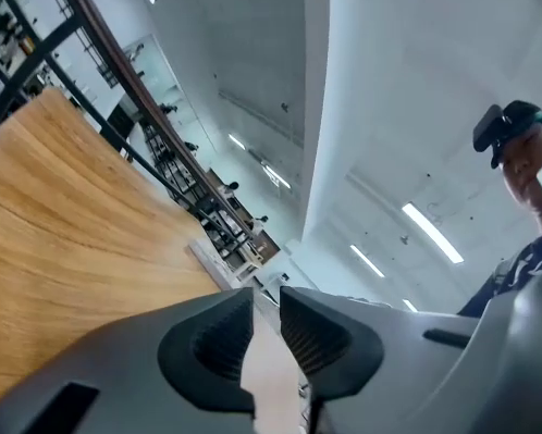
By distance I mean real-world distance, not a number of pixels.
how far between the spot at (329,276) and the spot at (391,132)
15.3 feet.
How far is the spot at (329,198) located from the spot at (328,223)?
6.8 feet.
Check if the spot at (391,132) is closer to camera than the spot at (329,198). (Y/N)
Y.
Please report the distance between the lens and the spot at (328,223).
19.1 feet.
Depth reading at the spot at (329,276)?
17.5 feet.
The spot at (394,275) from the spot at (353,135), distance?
15.8 feet.
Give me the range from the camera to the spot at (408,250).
11.5 feet.
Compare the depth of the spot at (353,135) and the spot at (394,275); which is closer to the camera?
The spot at (353,135).
